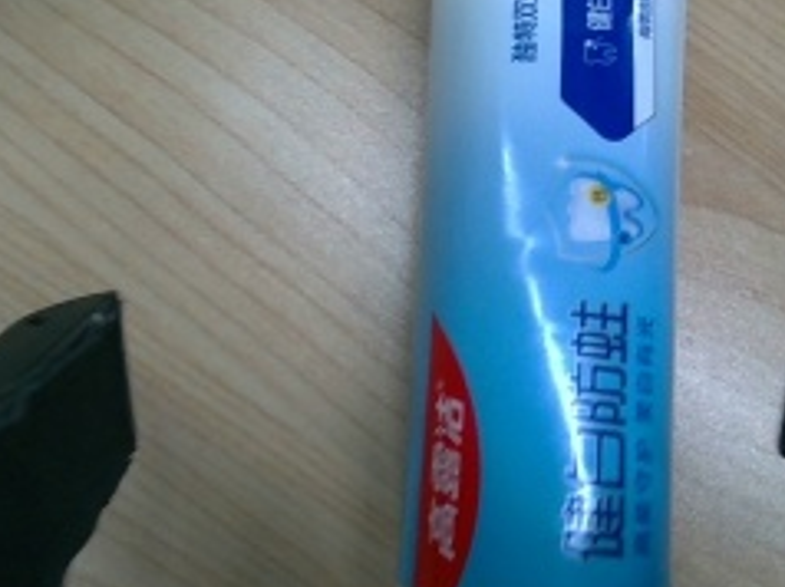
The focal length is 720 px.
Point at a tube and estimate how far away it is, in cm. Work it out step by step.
Location: (552, 295)
Edge pixels: (421, 275), (671, 283)
Size in pixels = sqrt((671 - 421)**2 + (283 - 275)**2) = 250 px
Actual size ~ 3.5 cm
Depth = focal length * actual size / size in pixels = 720 * 3.5 / 250 = 10.1 cm
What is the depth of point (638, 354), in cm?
9.5
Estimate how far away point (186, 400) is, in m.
0.126
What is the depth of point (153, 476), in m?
0.124
